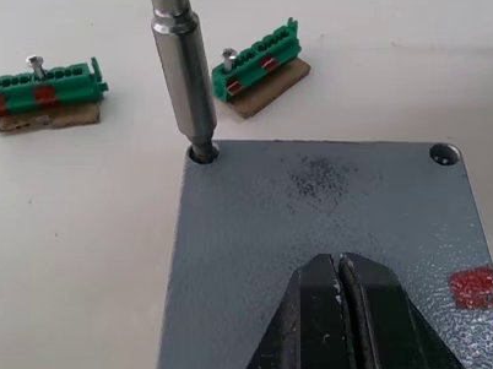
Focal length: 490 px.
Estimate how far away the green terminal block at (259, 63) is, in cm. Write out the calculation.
Real size ≈ 1.3 cm
Edges: (249, 48), (267, 74)
Apparent size = √((267 − 249)² + (74 − 48)²) = 32 px
Depth = focal length × real size ÷ apparent size = 490 × 1.3 ÷ 32 = 19.9 cm
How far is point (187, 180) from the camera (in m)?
0.118
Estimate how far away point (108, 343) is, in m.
0.150
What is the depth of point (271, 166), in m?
0.121
